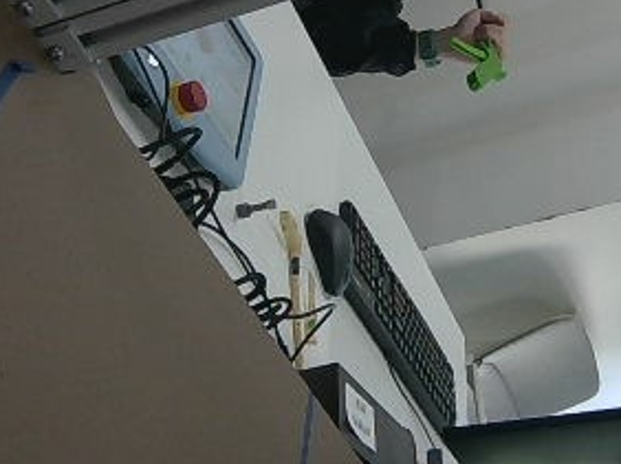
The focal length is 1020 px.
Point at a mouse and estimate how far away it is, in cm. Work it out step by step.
Position in the image: (329, 234)
Edges: (322, 210), (342, 293)
Size in the image = sqrt((342 - 322)^2 + (293 - 210)^2) = 85 px
True size: about 10.7 cm
Depth = focal length * true size / size in the image = 1020 * 10.7 / 85 = 128.4 cm
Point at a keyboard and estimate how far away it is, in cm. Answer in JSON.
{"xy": [377, 297], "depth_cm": 138.4}
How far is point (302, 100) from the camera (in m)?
1.345
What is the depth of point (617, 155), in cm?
251.9
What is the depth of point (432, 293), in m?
1.733
